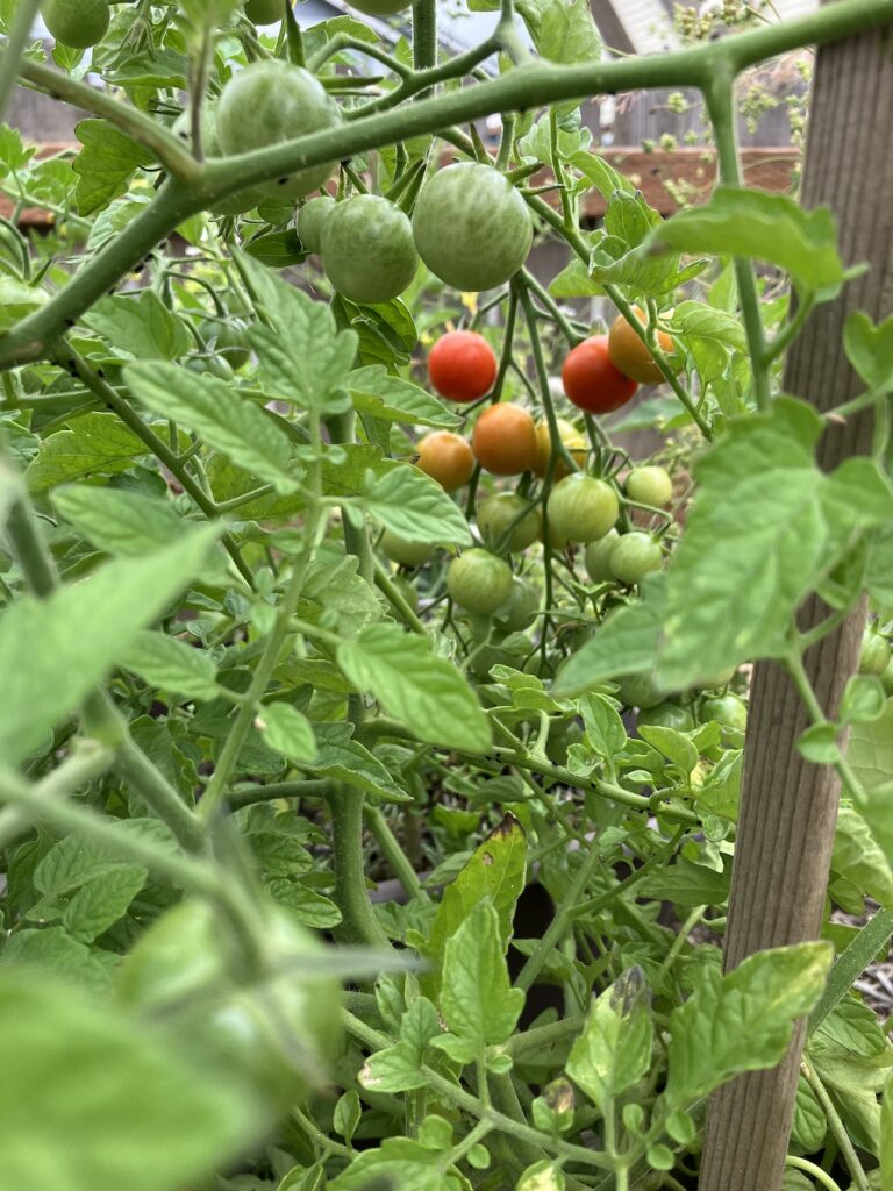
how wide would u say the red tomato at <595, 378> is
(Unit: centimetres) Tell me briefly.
Probably around 2.6 centimeters.
